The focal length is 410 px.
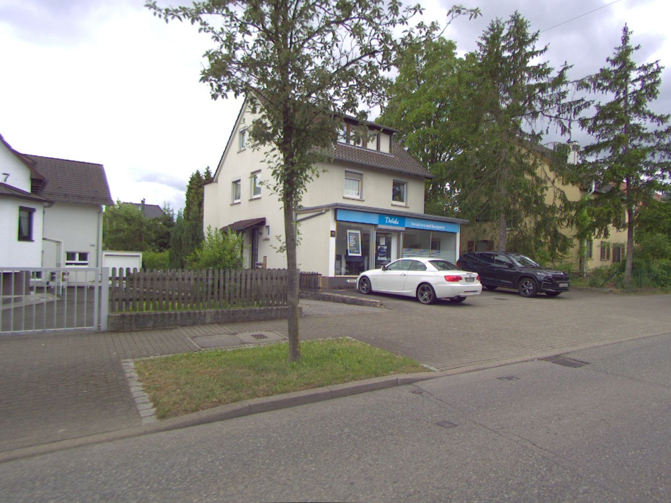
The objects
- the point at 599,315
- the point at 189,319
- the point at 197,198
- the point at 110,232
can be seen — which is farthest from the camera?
the point at 110,232

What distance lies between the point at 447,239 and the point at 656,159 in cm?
985

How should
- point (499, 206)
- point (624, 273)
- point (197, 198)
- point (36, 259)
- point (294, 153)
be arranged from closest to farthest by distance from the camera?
1. point (294, 153)
2. point (36, 259)
3. point (624, 273)
4. point (499, 206)
5. point (197, 198)

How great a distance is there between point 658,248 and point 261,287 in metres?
24.8

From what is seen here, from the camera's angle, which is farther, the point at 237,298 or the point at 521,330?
the point at 237,298

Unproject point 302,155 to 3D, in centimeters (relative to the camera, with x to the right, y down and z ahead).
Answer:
(-45, -126, 560)

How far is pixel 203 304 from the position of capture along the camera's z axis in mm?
9157

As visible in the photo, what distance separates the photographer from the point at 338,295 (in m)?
13.2

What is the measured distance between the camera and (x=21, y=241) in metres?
14.3

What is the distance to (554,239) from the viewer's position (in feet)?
71.5

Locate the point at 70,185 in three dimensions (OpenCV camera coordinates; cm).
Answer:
(-2016, -485, 3034)

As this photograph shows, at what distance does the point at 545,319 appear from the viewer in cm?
1064

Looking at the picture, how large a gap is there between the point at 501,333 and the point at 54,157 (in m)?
36.9

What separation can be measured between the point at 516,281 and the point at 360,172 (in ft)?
28.1

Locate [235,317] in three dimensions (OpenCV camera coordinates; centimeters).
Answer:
(-215, 137, 872)

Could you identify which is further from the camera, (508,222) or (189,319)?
(508,222)

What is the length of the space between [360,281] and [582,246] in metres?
21.1

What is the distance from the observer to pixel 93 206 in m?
30.6

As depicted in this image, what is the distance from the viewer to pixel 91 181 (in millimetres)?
31982

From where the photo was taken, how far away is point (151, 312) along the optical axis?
7.82 m

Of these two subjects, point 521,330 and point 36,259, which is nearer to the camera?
point 521,330

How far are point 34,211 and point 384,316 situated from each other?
13.7 m

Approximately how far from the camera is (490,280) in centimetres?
1743
